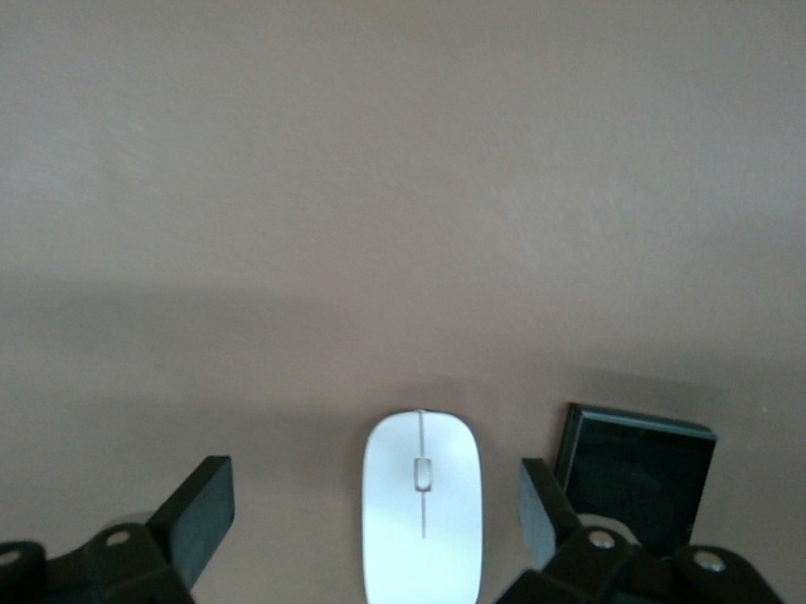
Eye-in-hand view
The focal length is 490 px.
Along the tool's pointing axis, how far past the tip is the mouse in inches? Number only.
2.7
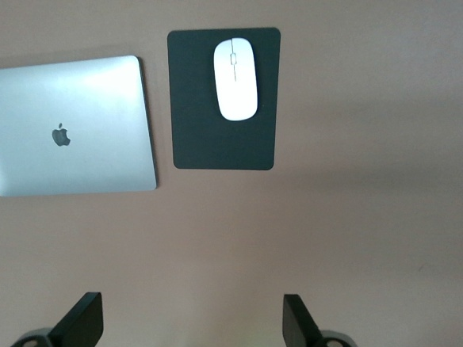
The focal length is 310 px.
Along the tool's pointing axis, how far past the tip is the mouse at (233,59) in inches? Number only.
11.4
